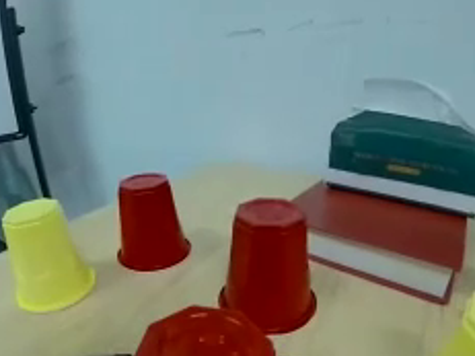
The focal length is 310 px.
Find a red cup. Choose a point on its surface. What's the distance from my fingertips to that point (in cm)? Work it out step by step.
Where the fingertips would meet: pixel (187, 352), depth ≈ 10.7 cm
Red cup: pixel (270, 291), depth ≈ 19.2 cm
Forward = object depth - fingertip depth = 19.2 - 10.7 = 8.5 cm
Right of the fingertips ≈ 4.8 cm
Down from the fingertips ≈ 0.1 cm
Straight-line distance = √(forward² + right² + down²) = √(8.5² + 4.8² + 0.1²) = 9.8 cm
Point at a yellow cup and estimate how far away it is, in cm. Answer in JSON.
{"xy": [50, 272], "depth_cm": 22.6}
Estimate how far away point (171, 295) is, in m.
0.242
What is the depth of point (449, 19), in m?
0.318
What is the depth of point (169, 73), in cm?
62.3
